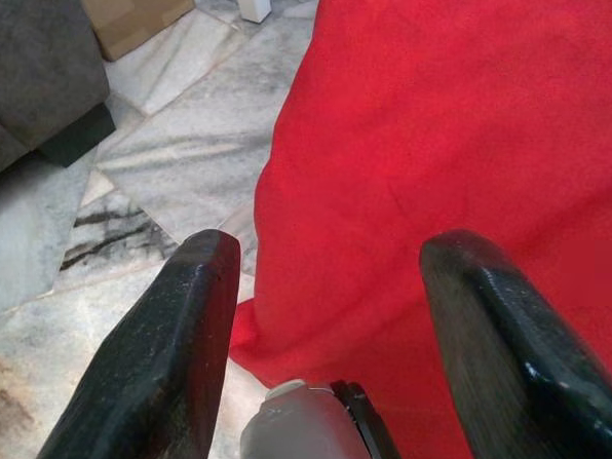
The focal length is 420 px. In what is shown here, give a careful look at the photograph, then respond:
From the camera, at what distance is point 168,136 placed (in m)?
0.738

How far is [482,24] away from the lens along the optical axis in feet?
0.644

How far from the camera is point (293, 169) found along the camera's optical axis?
0.984 ft

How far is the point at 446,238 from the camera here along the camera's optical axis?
3.80 inches

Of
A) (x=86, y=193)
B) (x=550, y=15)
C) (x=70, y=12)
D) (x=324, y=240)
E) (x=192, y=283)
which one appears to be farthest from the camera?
(x=86, y=193)

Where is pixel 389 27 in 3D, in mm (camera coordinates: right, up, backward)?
(46, 112, -229)

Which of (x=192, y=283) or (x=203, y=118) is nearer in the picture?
(x=192, y=283)

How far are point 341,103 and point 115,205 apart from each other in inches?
21.25

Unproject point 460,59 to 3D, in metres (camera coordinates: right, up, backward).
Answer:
(0.077, 0.085, -0.207)

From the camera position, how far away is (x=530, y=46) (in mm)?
184

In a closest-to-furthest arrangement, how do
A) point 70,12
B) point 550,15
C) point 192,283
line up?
point 192,283 → point 550,15 → point 70,12

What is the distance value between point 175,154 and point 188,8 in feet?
1.282

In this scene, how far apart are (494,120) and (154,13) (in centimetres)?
85.5

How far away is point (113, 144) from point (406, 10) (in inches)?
25.98

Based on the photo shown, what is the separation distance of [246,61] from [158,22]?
228 millimetres

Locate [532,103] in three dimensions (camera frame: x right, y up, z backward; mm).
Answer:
(101, 57, -186)

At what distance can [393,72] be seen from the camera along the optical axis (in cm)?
23.2

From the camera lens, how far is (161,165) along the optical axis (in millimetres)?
709

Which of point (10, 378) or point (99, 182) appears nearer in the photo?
point (10, 378)

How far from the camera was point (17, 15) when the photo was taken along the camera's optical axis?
0.522 m

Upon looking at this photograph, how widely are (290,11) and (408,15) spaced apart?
2.381 ft

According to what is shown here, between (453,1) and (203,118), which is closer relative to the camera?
(453,1)

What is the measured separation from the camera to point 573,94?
176mm
